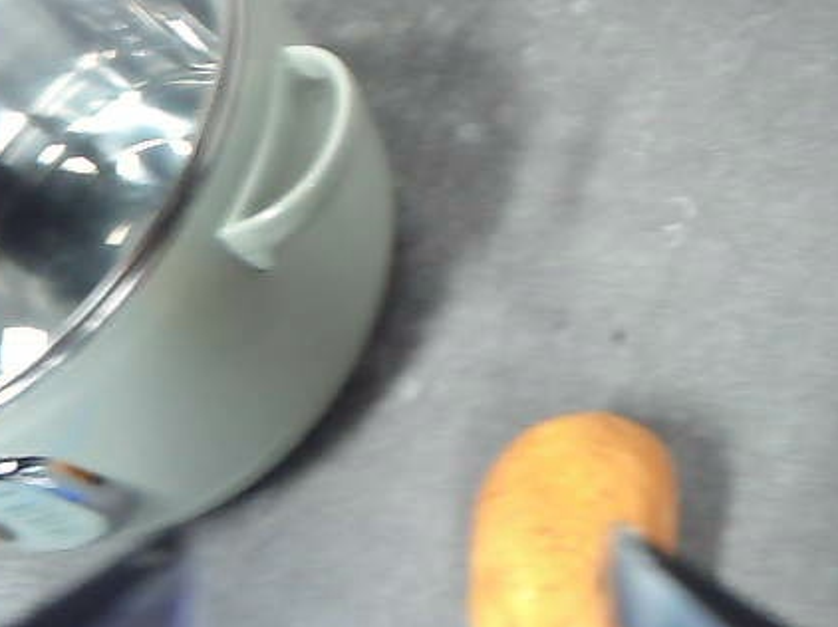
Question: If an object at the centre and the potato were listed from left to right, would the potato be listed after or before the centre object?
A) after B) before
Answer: A

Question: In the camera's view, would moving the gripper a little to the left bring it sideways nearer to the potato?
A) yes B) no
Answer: B

